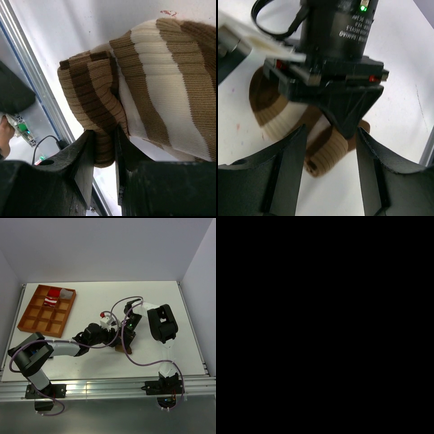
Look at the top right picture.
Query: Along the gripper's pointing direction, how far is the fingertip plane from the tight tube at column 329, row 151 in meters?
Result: 0.008 m more.
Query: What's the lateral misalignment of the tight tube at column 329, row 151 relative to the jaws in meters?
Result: Looks like 0.004 m to the left.
